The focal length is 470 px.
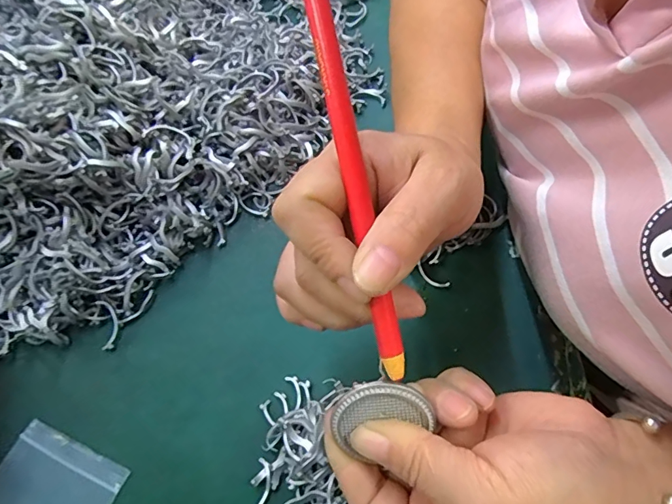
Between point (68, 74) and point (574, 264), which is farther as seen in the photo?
point (68, 74)

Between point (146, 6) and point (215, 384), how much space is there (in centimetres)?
31.4

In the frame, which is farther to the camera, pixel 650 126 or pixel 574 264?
pixel 574 264

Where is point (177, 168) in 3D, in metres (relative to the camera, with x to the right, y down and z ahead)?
(-0.115, -0.063, 0.367)

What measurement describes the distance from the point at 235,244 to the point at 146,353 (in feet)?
0.312

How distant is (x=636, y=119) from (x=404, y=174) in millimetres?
93

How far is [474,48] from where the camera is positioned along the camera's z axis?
0.863 ft

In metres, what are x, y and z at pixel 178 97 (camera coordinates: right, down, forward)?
(-0.119, -0.120, 0.377)

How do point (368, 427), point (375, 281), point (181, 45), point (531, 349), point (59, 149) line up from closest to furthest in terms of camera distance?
point (375, 281)
point (368, 427)
point (531, 349)
point (59, 149)
point (181, 45)

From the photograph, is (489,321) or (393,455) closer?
(393,455)

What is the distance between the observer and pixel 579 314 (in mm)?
192

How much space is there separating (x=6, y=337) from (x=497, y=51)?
374 mm

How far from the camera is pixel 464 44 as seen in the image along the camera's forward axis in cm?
26.2

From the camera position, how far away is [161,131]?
0.379 meters

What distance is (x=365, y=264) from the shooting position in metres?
0.160

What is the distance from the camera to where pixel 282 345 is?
31.6cm

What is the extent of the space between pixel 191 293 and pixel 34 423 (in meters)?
0.121

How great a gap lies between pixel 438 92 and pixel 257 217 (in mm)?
181

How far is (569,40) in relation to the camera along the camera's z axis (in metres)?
0.181

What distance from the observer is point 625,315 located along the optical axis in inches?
6.58

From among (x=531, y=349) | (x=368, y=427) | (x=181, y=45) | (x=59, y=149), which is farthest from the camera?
(x=181, y=45)

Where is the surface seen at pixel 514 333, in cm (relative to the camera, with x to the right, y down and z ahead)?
(11.1, 5.1, 27.9)

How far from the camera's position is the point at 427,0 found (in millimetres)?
278
